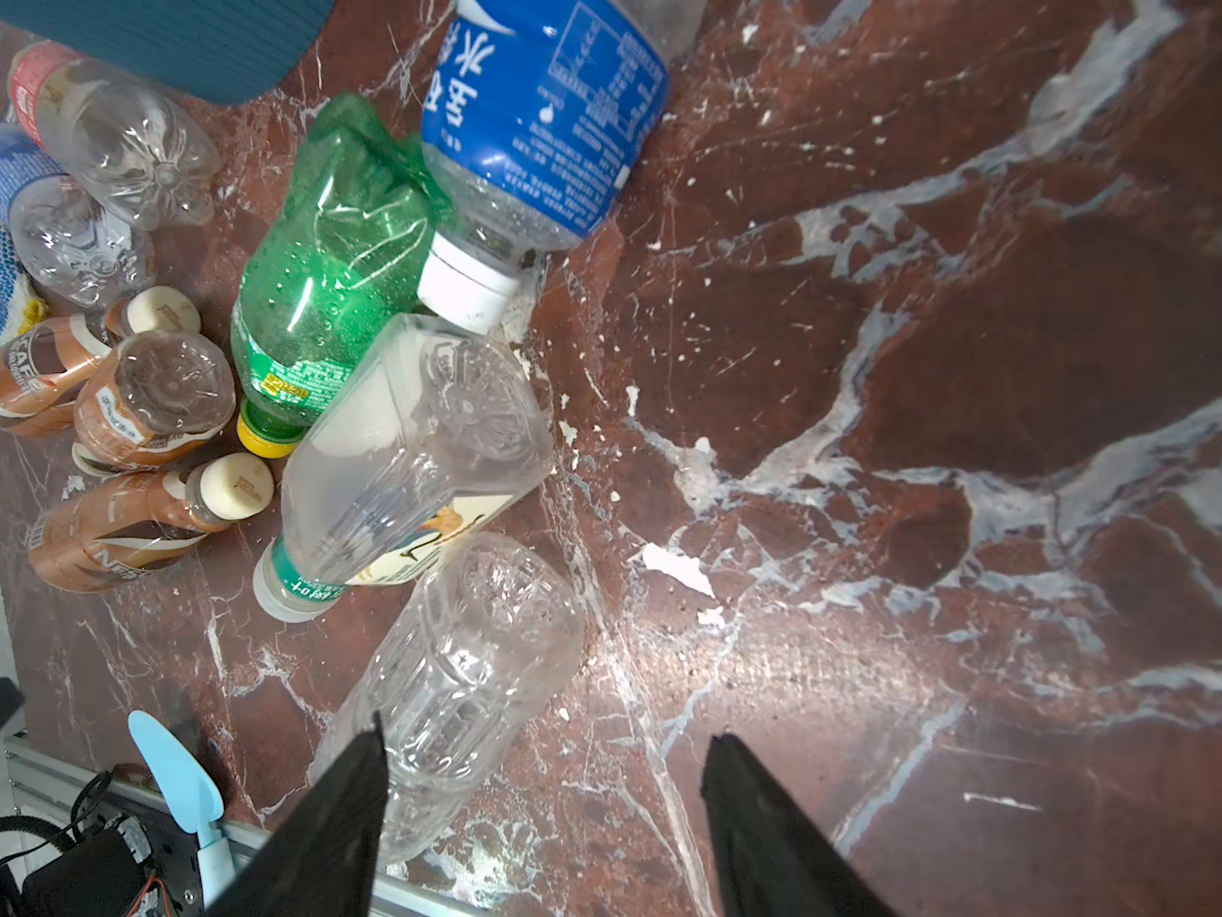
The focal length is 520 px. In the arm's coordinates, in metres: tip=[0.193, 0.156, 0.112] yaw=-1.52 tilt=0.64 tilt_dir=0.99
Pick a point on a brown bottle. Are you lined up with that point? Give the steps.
Brown bottle: at (127, 526)
Going straight down, the gripper lands at: (687, 585)
Gap right in the image ≈ -0.288 m
Gap up in the image ≈ 0.000 m
Image right, in the arm's axes = (cos(yaw), sin(yaw)) = (cos(-1.52), sin(-1.52)) = (0.051, -0.999)
Image up, in the arm's axes = (-sin(yaw), cos(yaw)) = (0.999, 0.051)
Move = gap right · image right + gap up · image up = -0.288 · (0.051, -0.999) + 0.000 · (0.999, 0.051) = (-0.015, 0.288) m
Goal = tip + move = (0.193, 0.156) + (-0.015, 0.288) = (0.178, 0.444) m
Distance to move = √((-0.015)² + 0.288²) = 0.288 m
Lined up (within 0.02 m)? 0.288 ≥ 0.02, so no
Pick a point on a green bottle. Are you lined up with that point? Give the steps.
Green bottle: at (331, 275)
Going straight down, the gripper lands at: (687, 585)
Gap right in the image ≈ -0.107 m
Gap up in the image ≈ 0.103 m
Image right, in the arm's axes = (cos(yaw), sin(yaw)) = (cos(-1.52), sin(-1.52)) = (0.051, -0.999)
Image up, in the arm's axes = (-sin(yaw), cos(yaw)) = (0.999, 0.051)
Move = gap right · image right + gap up · image up = -0.107 · (0.051, -0.999) + 0.103 · (0.999, 0.051) = (0.097, 0.112) m
Goal = tip + move = (0.193, 0.156) + (0.097, 0.112) = (0.290, 0.268) m
Distance to move = √(0.097² + 0.112²) = 0.148 m
Lined up (within 0.02 m)? 0.148 ≥ 0.02, so no
